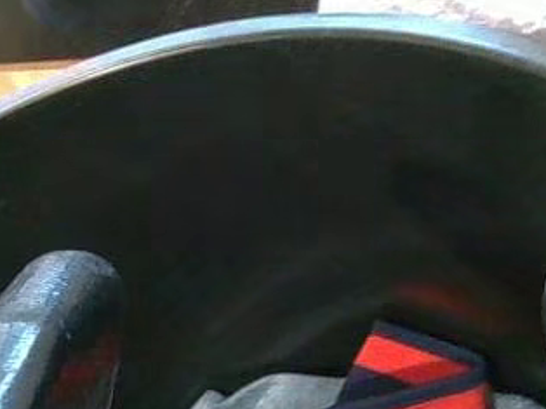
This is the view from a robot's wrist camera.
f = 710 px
Query: what is distance of the point at (166, 120) to the camera
(A) 39.3 cm
(B) 21.4 cm
Result: B
Query: How far off is the point at (87, 86) from whoever took this picture?
(A) 20.7 cm
(B) 36.8 cm
Result: A
Query: Work out whether the point at (412, 303) or the point at (253, 79) is the more distant one.
(A) the point at (412, 303)
(B) the point at (253, 79)
Result: A
Query: How do the point at (112, 289) and the point at (186, 84) compare, which is closer to the camera?
(A) the point at (112, 289)
(B) the point at (186, 84)
Result: A
Query: What's the depth of the point at (407, 93) in this frame?
(A) 30.7 cm
(B) 5.5 cm
(C) 17.3 cm
(D) 9.7 cm
Result: C
